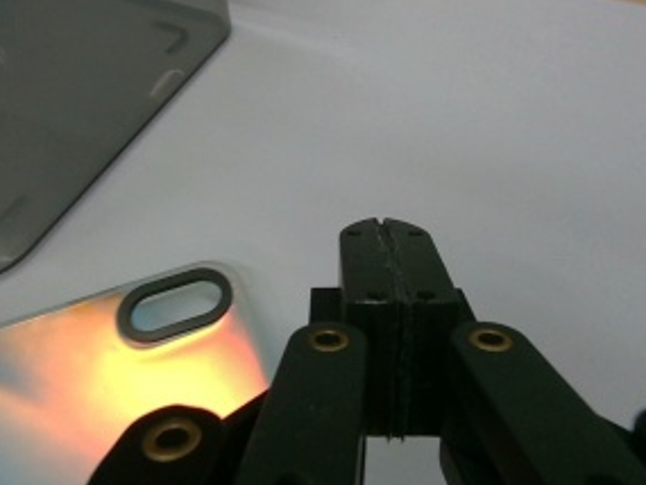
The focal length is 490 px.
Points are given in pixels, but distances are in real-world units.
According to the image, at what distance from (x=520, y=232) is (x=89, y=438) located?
0.144 meters

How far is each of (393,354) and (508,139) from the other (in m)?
0.140

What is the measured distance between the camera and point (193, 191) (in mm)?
178

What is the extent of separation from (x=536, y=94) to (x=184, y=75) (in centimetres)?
14.8

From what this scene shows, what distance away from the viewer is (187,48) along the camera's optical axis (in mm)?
201

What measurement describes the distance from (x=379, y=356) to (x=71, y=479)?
0.099m

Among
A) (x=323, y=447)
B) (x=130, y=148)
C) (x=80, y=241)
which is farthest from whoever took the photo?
(x=130, y=148)

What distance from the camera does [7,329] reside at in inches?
5.95

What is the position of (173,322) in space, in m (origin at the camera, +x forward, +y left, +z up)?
(0.151, 0.045, -0.024)

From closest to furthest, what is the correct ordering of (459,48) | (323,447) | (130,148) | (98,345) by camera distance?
(323,447) → (98,345) → (130,148) → (459,48)

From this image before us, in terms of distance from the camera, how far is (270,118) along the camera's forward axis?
7.79 inches

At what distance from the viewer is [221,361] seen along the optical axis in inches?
5.66

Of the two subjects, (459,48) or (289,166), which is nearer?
(289,166)

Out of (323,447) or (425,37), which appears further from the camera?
(425,37)

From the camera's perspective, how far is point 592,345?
142 millimetres

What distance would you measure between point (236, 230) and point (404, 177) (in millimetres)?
63

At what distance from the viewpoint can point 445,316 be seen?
0.245ft

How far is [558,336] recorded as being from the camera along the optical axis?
0.144 m

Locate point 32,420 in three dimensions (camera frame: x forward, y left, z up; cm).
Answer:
(13.6, 7.9, -4.8)

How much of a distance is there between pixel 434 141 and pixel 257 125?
7.0 centimetres

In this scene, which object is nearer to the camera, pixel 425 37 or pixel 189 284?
pixel 189 284

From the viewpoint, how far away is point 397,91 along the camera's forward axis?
0.673ft

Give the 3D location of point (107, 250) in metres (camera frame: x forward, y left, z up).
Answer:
(0.166, 0.072, -0.003)
